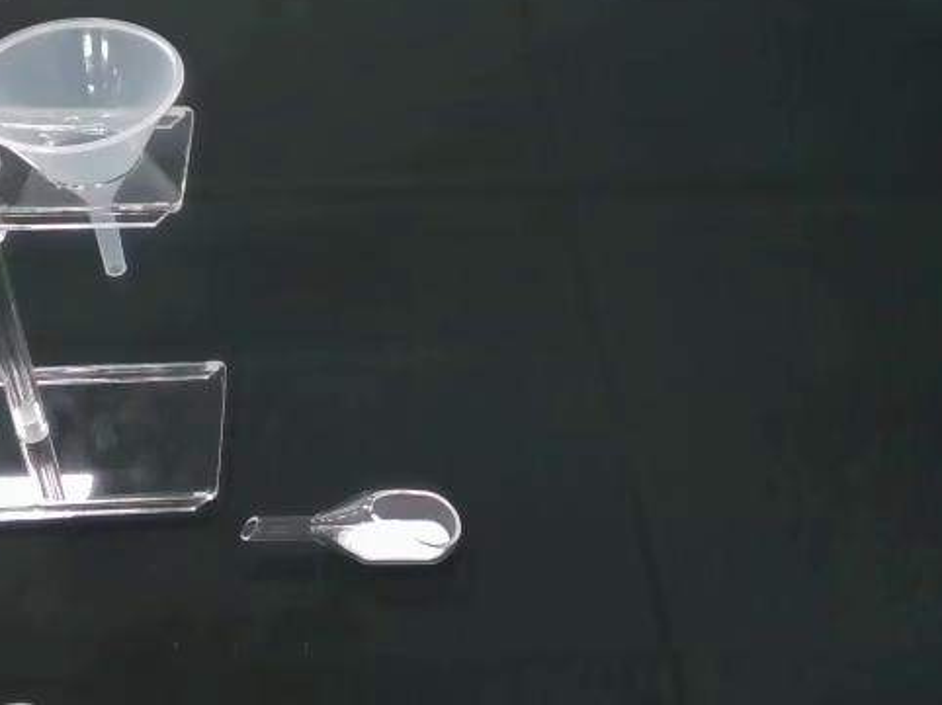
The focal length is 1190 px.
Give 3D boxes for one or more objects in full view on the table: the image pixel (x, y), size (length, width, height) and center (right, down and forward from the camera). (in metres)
glass weighing scoop: [374, 526], [0.108, 0.028, 0.018], [-0.060, 0.088, 0.595] m

